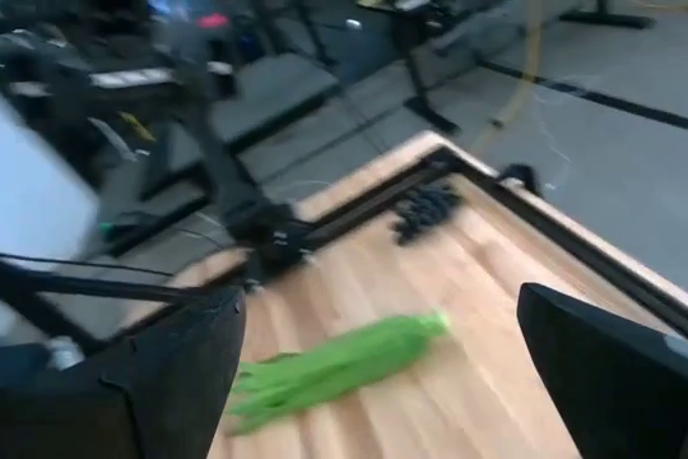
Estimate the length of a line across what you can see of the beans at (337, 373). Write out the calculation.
True span ≈ 6.8 cm
Edge pixels: (325, 342), (346, 394)
Apparent span = √((346 − 325)² + (394 − 342)²) = 56 px
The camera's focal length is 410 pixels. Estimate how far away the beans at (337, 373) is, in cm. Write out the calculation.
Distance from the camera = focal length × true span ÷ apparent span = 410 × 6.8 ÷ 56 = 49.8 cm
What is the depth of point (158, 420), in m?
0.066
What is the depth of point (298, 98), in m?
1.041
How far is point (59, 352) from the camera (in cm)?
69.2
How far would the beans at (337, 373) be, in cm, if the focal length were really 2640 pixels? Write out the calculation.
Distance from the camera = focal length × true span ÷ apparent span = 2640 × 6.8 ÷ 56 = 320.6 cm
